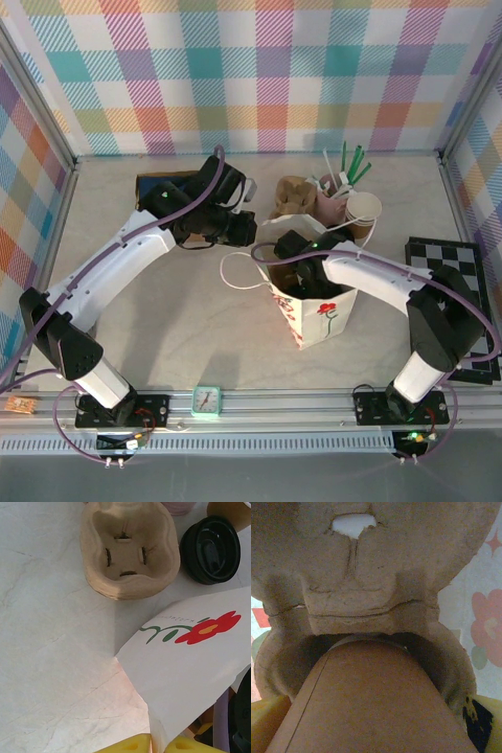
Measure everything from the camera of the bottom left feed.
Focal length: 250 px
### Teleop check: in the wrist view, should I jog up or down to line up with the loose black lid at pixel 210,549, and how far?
The TCP, moving up or down in the tool frame to center on the loose black lid at pixel 210,549, needs to go 52 millimetres up.

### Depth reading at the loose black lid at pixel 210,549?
Relative to the camera, the loose black lid at pixel 210,549 sits at a depth of 360 millimetres.

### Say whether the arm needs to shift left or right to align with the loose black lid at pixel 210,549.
Relative to my fingers, the loose black lid at pixel 210,549 is on my right.

